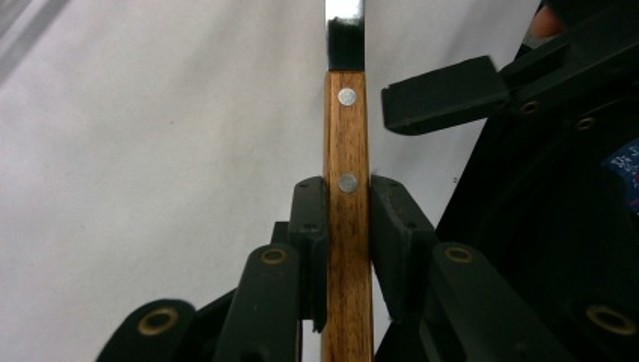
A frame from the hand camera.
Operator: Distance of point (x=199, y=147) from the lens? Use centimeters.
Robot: 16.1 centimeters
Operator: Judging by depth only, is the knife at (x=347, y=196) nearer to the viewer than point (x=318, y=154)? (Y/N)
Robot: Y
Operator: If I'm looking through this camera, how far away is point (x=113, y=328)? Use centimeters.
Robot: 14.5 centimeters
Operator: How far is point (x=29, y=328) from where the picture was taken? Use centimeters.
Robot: 14.0 centimeters
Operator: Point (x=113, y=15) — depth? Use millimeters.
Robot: 162 millimeters
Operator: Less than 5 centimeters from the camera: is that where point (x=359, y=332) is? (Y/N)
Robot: N
